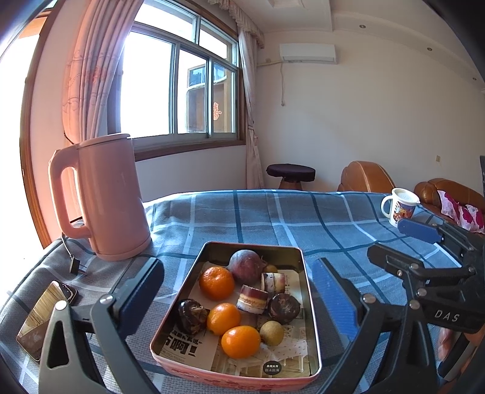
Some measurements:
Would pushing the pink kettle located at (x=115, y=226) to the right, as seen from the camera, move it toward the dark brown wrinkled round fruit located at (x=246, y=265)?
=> Yes
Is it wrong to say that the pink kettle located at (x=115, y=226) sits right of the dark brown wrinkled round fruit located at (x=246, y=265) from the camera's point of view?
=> Yes
